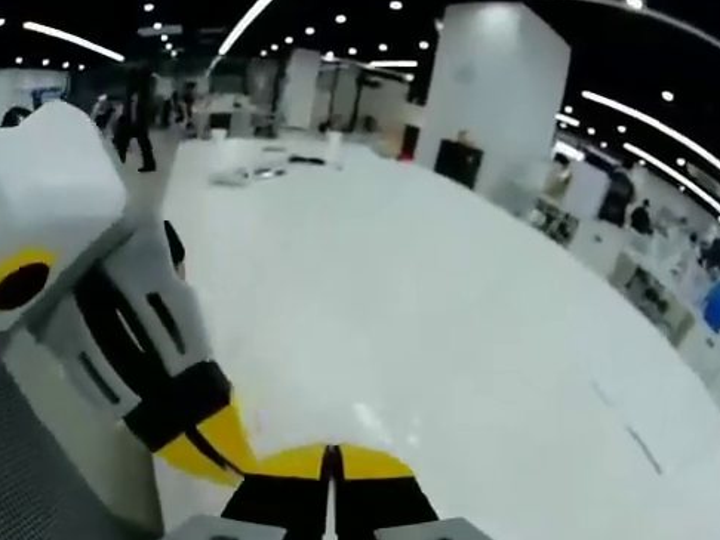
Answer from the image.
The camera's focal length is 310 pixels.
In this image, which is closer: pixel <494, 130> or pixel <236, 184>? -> pixel <236, 184>
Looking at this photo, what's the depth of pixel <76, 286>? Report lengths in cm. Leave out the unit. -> 8.8
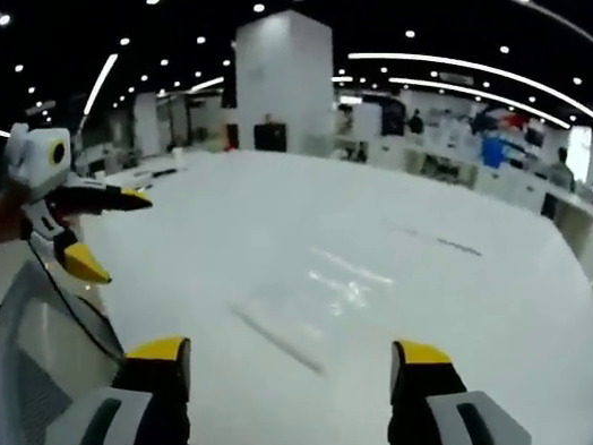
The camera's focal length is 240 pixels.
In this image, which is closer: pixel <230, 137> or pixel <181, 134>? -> pixel <230, 137>
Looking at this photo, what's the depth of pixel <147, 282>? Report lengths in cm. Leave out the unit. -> 35.4
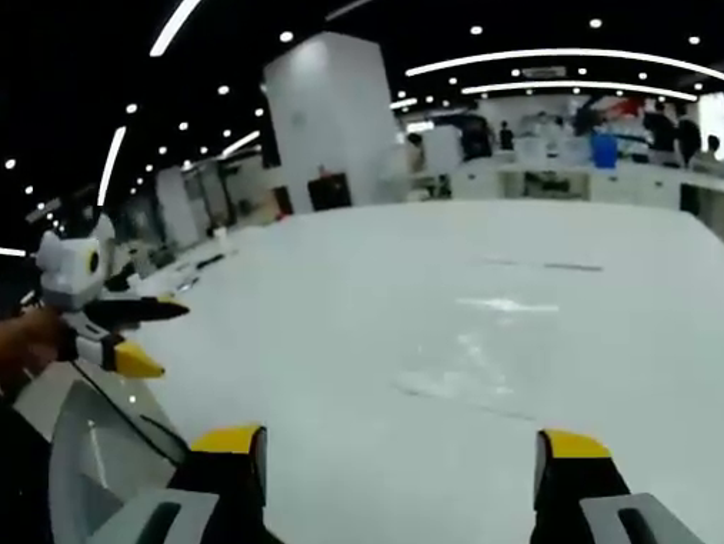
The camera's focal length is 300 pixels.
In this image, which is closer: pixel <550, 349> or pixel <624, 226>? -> pixel <550, 349>
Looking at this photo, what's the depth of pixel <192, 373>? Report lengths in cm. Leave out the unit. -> 43.4
